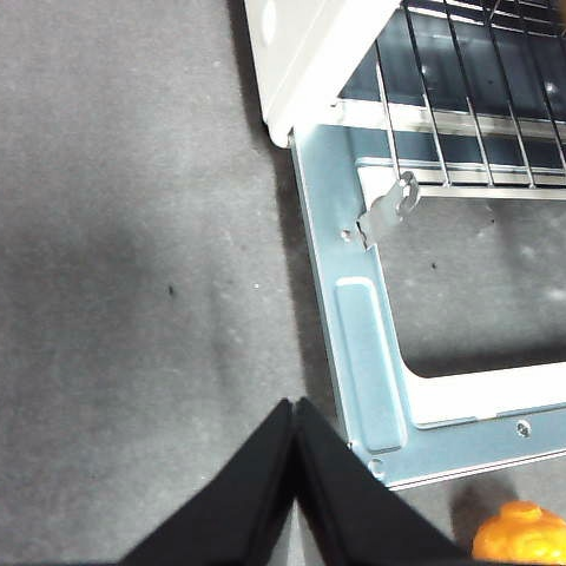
How far away from the fingertips is the rack at pixel (x=509, y=117) (cm)? -> 25.9 cm
lateral/vertical alignment correction for the orange corn cob at pixel (x=528, y=535)
Give it in cm. -> right 9.6 cm, down 10.6 cm
What is the forward (approach-axis) distance from the jaw tips to the orange corn cob at pixel (x=528, y=535) (cm)? -> 6.9 cm
